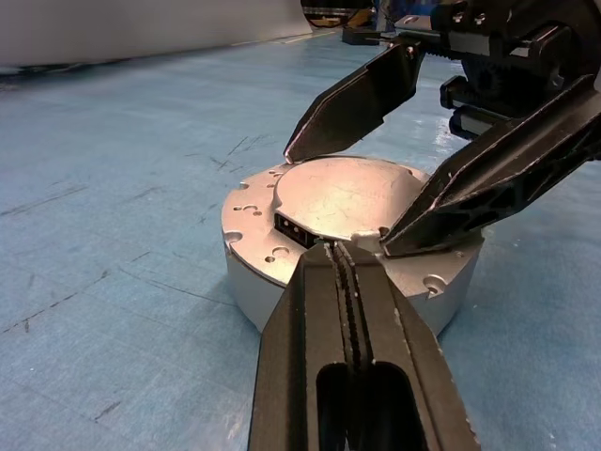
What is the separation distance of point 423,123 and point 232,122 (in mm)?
168

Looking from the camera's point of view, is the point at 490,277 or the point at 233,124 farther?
the point at 233,124

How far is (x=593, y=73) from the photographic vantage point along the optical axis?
0.358 feet

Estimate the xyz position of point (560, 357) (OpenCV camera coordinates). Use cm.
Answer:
(8.6, 4.3, 12.1)

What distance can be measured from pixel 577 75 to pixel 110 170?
0.776 ft

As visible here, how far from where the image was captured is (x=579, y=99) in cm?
10.0

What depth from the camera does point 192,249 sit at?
16.5 centimetres

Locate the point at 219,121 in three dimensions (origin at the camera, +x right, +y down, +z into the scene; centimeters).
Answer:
(-7.0, -9.2, 31.6)

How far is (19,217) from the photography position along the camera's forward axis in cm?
18.1

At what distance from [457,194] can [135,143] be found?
0.242 m

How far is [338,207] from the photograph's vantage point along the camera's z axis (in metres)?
0.119

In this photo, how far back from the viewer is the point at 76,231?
0.173 metres

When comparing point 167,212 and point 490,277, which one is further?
point 167,212

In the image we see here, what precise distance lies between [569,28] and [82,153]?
10.65 inches

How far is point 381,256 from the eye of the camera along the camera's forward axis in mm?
111

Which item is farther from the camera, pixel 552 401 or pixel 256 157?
pixel 256 157

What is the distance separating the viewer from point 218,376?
111 mm
